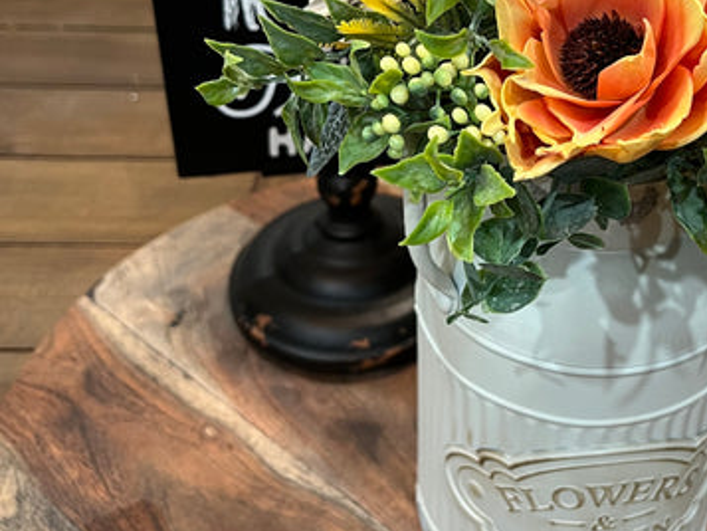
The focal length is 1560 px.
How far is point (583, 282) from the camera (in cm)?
66.0
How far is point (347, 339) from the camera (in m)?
0.887
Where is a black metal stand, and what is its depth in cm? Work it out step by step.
Position in the image: (329, 280)
Endpoints: (292, 361), (375, 179)
Size in the image = √((375 − 292)² + (361 − 179)²) = 200 px
Actual size ≈ 11.7 cm
Depth = focal length × actual size / size in the image = 1560 × 11.7 / 200 = 91.3 cm
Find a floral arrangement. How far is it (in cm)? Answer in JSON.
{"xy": [599, 10], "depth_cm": 60.6}
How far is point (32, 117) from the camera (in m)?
1.102
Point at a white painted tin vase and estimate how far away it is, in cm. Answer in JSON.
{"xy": [579, 421], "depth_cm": 69.0}
